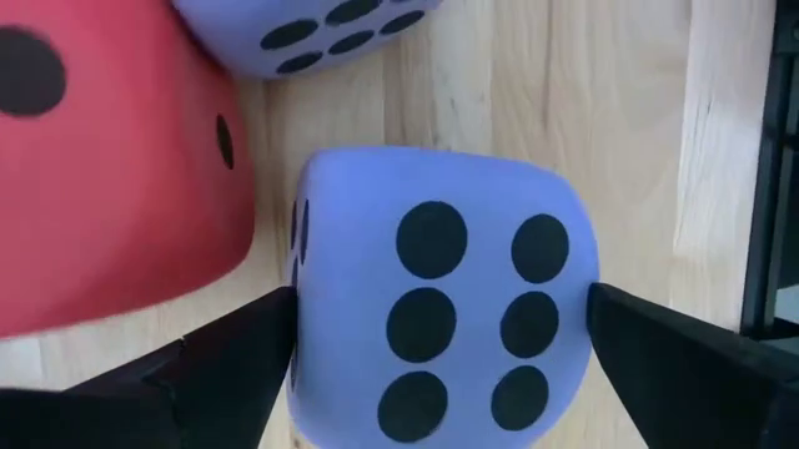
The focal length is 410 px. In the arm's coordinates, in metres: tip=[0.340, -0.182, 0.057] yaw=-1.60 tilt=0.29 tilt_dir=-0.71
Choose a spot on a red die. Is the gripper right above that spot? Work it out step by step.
Red die: pixel (126, 167)
Where the gripper would land: (440, 298)
Offset right in the picture ≈ -0.067 m
Offset up in the picture ≈ 0.034 m
Picture right, in the arm's axes = (cos(yaw), sin(yaw)) = (cos(-1.60), sin(-1.60)) = (-0.029, -1.000)
Picture up, in the arm's axes = (-sin(yaw), cos(yaw)) = (1.000, -0.029)
Move = offset right * picture right + offset up * picture up = -0.067 * (-0.029, -1.000) + 0.034 * (1.000, -0.029) = (0.036, 0.066) m
Goal = tip + move = (0.340, -0.182) + (0.036, 0.066) = (0.376, -0.116) m
Length of the move = sqrt(0.036^2 + 0.066^2) = 0.075 m
Lined up (within 0.02 m)? 0.075 >= 0.02, so no
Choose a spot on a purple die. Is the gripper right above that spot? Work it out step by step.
Purple die: pixel (445, 266)
Where the gripper would land: (440, 298)
Offset right in the picture ≈ -0.001 m
Offset up in the picture ≈ 0.011 m
Picture right, in the arm's axes = (cos(yaw), sin(yaw)) = (cos(-1.60), sin(-1.60)) = (-0.029, -1.000)
Picture up, in the arm's axes = (-sin(yaw), cos(yaw)) = (1.000, -0.029)
Move = offset right * picture right + offset up * picture up = -0.001 * (-0.029, -1.000) + 0.011 * (1.000, -0.029) = (0.011, 0.001) m
Goal = tip + move = (0.340, -0.182) + (0.011, 0.001) = (0.351, -0.181) m
Length of the move = sqrt(0.011^2 + 0.001^2) = 0.011 m
Lined up (within 0.02 m)? 0.011 < 0.02, so yes
